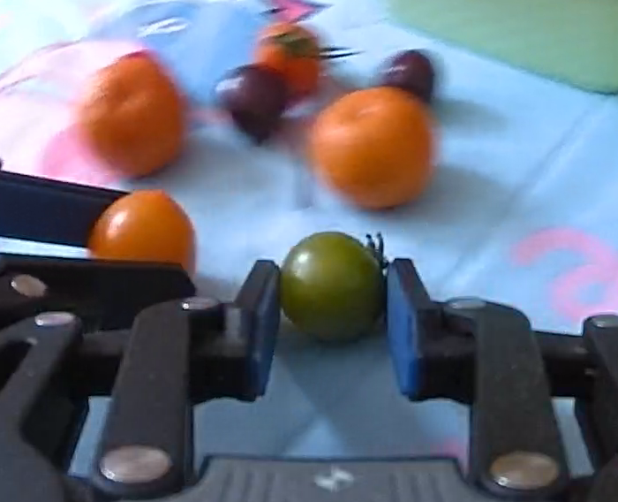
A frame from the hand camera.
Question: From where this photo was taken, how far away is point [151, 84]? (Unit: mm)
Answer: about 214 millimetres

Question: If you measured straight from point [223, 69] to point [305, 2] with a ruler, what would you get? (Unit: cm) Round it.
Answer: about 7 centimetres

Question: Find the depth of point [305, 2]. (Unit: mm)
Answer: about 318 millimetres

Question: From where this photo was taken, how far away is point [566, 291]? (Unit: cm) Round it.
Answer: about 17 centimetres

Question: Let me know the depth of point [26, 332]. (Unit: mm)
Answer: about 89 millimetres

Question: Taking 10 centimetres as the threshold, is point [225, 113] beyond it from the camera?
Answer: yes

